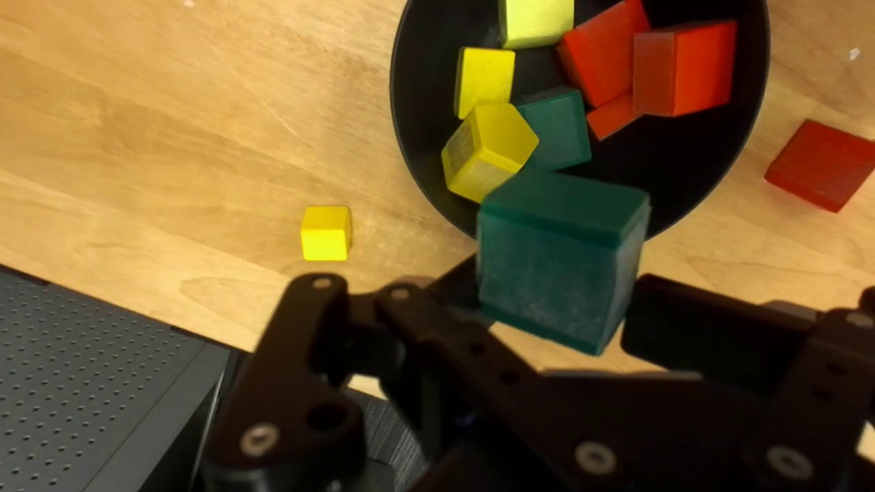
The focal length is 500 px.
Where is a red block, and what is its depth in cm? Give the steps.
Position in the image: (823, 165)
Edges: (805, 201), (840, 130)
Size in pixels = √((840 − 805)² + (201 − 130)²) = 79 px
Physical size ≈ 4.3 cm
Distance = focal length × physical size ÷ size in pixels = 500 × 4.3 ÷ 79 = 27.2 cm
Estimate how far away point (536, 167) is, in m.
0.288
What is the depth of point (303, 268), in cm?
34.1
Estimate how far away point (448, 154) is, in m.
0.272
